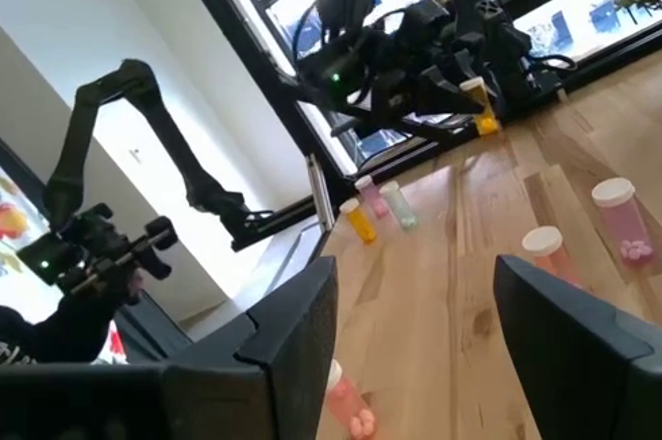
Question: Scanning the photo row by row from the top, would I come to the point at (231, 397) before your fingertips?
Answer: no

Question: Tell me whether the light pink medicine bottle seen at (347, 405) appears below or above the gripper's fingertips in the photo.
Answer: below

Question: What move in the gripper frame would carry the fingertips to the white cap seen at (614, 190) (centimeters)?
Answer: right 15.3 cm, then down 4.8 cm, then forward 19.6 cm

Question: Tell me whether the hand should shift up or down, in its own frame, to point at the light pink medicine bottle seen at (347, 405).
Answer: down

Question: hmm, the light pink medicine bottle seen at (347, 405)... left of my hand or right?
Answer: left

